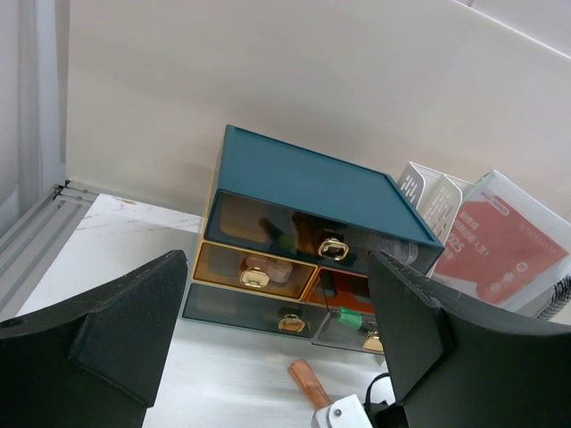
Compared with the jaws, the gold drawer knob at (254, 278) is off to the left.
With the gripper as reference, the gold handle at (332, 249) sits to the right.
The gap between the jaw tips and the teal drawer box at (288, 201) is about 30 centimetres.
